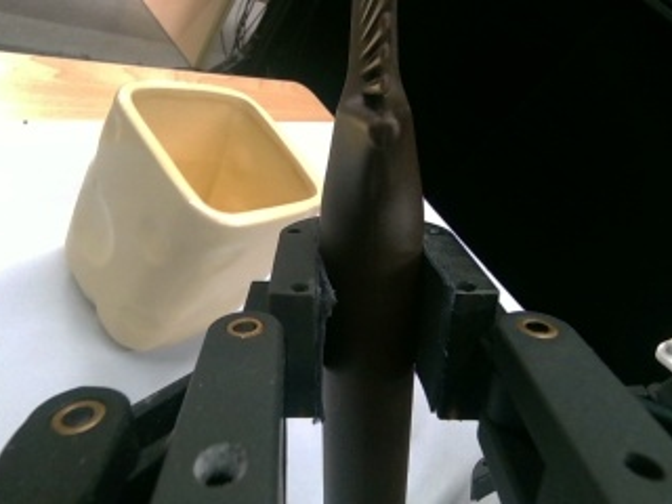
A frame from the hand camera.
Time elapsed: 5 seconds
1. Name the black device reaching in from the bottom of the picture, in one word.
Gripper
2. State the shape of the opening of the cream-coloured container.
The opening is roughly square with rounded corners.
3. Which is closer to where the photo was taken from, the spot at (301, 345) or the point at (175, 225)?
spot at (301, 345)
4. How far from the camera would you say the spot at (578, 423) is (centimeters)? Leave out the unit.
5.5
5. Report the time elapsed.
5 seconds
6. Which is further into the scene, the spot at (599, 227) or the spot at (3, 292)?
spot at (599, 227)
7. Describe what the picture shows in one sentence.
A black robotic gripper holds a dark, elongated object upright over a white surface, with a cream-coloured ceramic container to the left.
